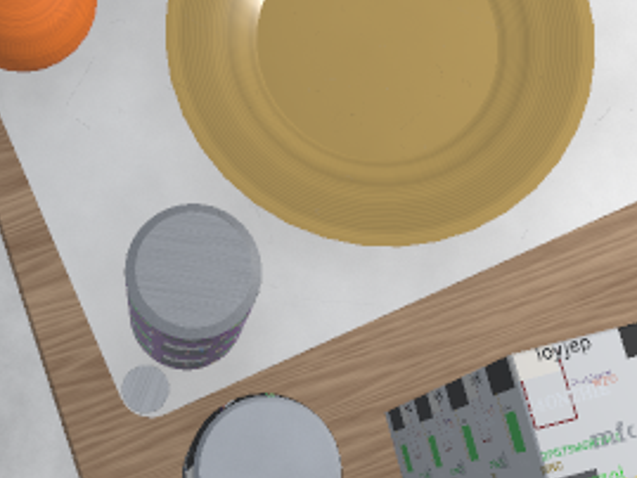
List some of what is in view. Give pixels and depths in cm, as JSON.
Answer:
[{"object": "jar", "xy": [261, 474], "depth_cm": 59.3}, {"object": "coin", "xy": [145, 389], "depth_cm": 72.2}]

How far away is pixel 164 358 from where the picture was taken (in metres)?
0.691

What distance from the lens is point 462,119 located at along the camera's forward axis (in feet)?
2.487

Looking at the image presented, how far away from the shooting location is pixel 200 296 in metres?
0.599

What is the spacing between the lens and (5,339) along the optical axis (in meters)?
1.327

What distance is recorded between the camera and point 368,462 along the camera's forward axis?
0.729m

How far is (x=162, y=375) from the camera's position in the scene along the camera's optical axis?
2.375 ft

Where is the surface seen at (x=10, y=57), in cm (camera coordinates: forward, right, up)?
(70.0, -14.0, 8.2)

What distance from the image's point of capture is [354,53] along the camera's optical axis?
0.758 m

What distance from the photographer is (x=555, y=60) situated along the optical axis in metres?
0.759
